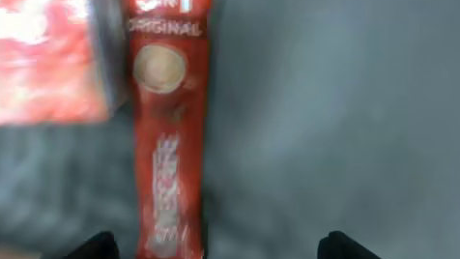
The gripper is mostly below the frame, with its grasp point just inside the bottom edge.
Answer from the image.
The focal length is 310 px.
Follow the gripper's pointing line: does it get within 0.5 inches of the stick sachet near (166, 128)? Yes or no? no
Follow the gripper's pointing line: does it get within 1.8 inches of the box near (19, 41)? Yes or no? no
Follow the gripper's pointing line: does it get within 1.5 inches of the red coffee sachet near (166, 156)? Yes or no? yes
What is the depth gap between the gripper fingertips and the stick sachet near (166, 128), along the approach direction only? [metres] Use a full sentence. The forward distance from the fingertips along the gripper's axis to the stick sachet near (166, 128) is 0.039 metres.
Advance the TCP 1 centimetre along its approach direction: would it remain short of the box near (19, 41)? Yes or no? yes
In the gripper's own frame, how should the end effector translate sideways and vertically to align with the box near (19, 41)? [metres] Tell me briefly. It's 0.060 metres to the left and 0.057 metres up.
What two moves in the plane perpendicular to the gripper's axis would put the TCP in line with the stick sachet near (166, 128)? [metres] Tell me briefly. Shift 0.020 metres to the left and 0.023 metres up.
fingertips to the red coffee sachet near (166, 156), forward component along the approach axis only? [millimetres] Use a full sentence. The gripper's remaining advance to be level with the red coffee sachet near (166, 156) is 40 millimetres.
